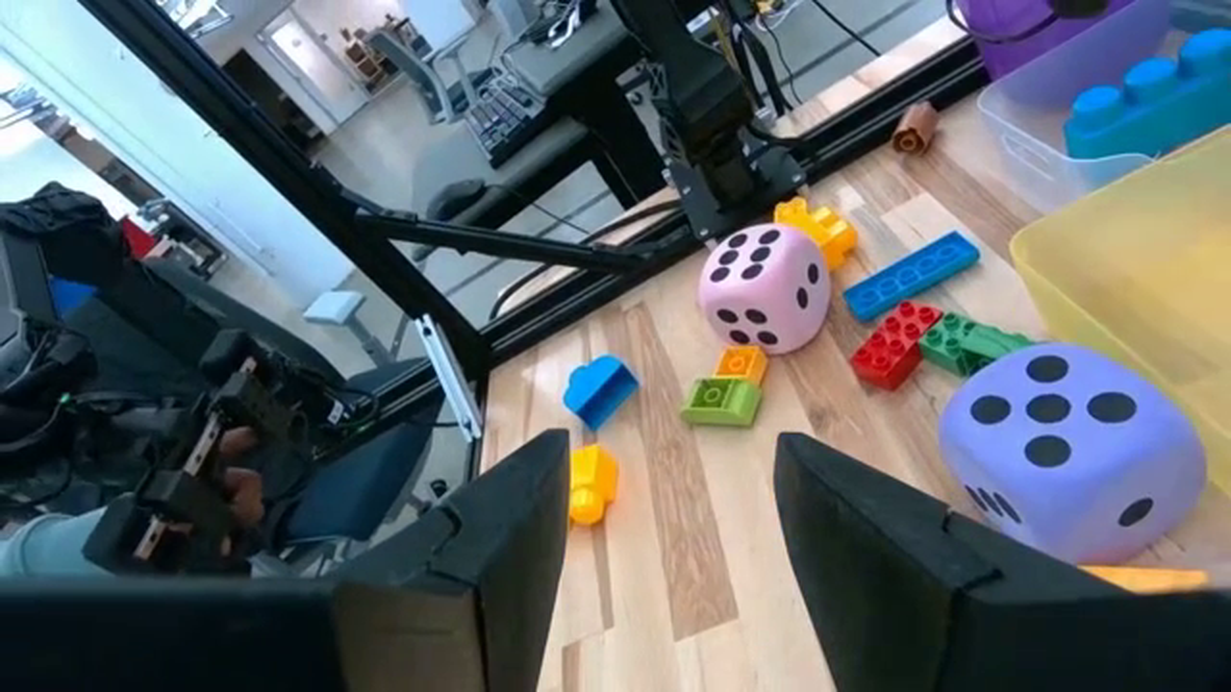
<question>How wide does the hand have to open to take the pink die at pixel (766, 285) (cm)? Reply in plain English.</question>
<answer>About 10.7 centimetres.</answer>
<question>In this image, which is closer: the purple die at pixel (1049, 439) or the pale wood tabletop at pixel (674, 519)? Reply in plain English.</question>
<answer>The purple die is closer to the camera.</answer>
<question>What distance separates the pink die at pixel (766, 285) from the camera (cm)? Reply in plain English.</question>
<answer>Looks like 47.0 centimetres.</answer>
